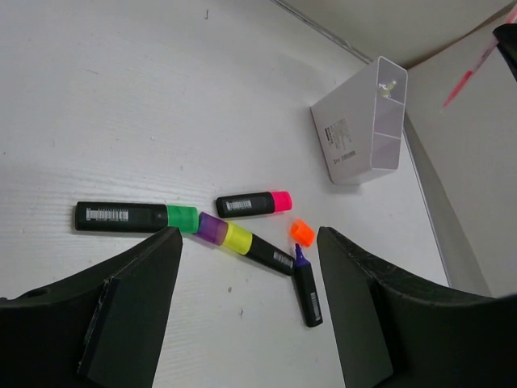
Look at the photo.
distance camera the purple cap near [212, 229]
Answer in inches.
12.4
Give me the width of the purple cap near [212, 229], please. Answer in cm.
2.9
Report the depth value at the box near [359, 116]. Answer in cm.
45.9
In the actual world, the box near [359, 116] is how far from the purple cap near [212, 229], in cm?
28.2
